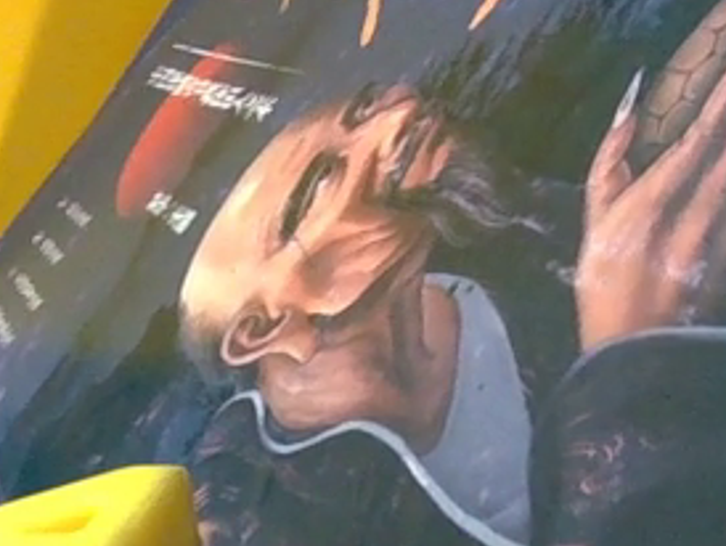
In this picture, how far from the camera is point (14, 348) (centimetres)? 18.9 cm
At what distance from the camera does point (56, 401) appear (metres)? 0.161 m
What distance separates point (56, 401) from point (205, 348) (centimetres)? 4.0 cm
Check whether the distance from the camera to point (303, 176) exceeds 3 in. yes
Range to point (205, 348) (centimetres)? 13.2 cm
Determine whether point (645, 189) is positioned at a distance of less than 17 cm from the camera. yes
